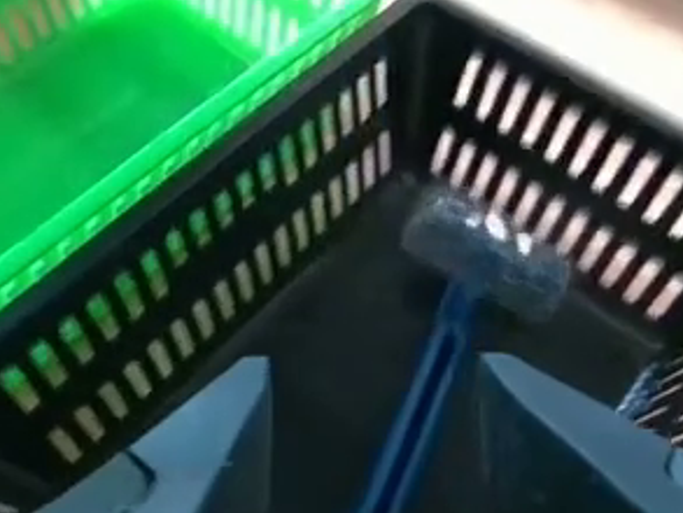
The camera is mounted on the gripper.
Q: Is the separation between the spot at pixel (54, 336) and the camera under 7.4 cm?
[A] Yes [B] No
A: [B] No
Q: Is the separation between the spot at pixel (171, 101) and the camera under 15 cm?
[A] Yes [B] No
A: [B] No
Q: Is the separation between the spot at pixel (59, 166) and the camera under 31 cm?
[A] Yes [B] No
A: [A] Yes
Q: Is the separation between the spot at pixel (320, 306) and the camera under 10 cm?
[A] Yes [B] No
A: [B] No
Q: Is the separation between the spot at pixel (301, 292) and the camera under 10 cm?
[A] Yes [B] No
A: [B] No
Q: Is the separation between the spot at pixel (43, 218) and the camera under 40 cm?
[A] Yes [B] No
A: [A] Yes
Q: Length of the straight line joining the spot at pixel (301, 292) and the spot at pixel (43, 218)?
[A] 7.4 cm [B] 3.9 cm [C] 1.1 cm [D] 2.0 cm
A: [A] 7.4 cm
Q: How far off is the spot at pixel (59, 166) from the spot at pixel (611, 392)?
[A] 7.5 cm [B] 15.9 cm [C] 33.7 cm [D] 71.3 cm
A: [B] 15.9 cm
